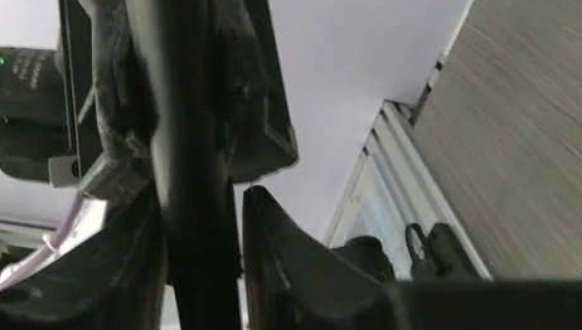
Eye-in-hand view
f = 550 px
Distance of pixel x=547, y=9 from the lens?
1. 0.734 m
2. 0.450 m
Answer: 2
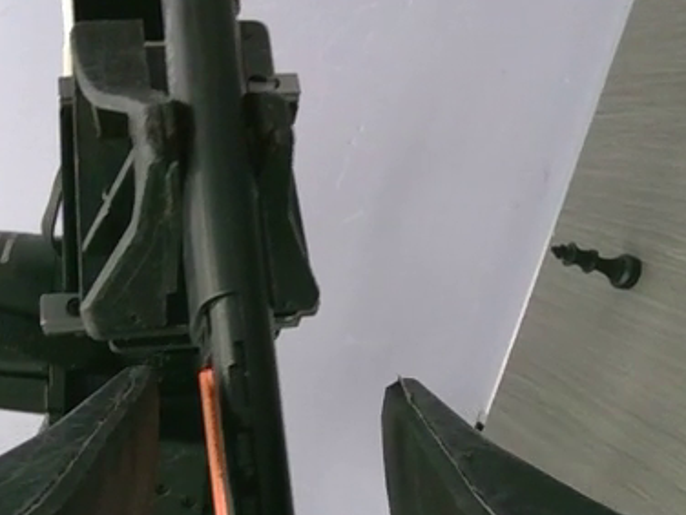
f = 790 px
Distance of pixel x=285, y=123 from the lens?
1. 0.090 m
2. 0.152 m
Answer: 2
